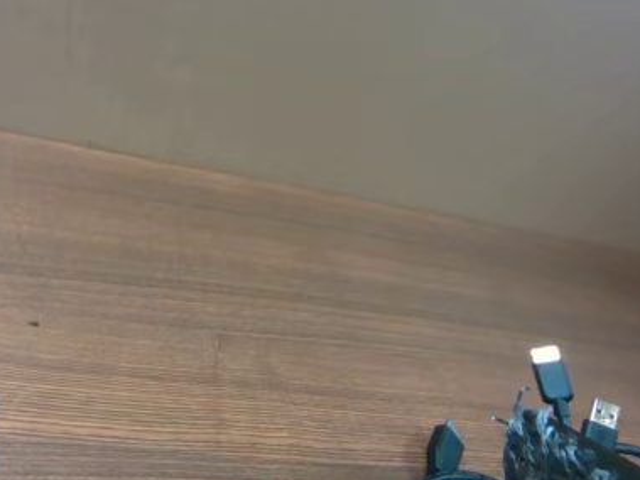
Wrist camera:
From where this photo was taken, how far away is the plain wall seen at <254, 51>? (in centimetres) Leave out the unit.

56.6

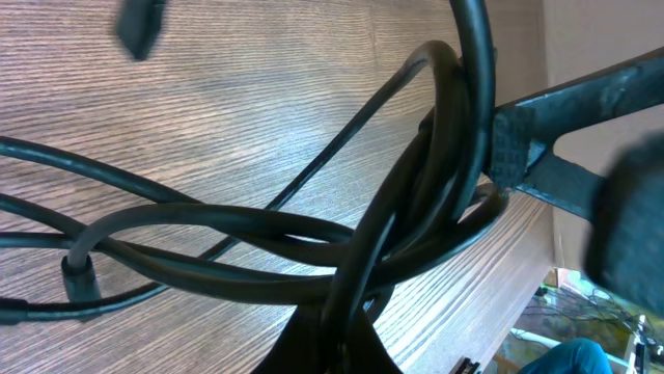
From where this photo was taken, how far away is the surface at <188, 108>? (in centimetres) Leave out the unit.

20.1

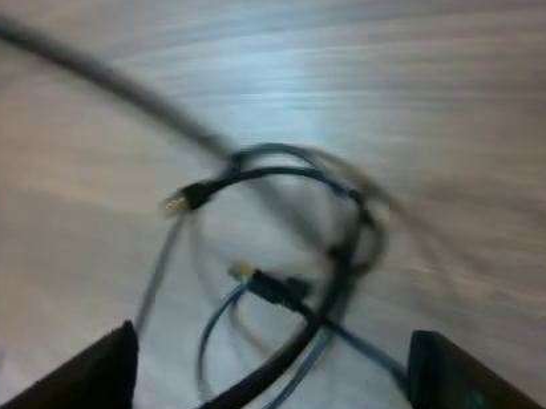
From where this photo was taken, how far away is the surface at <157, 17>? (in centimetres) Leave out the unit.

36.5

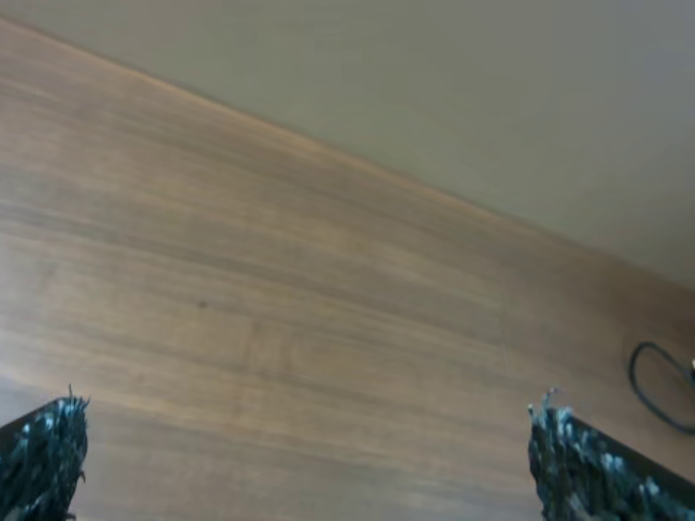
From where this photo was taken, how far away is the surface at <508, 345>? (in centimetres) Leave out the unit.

53.9

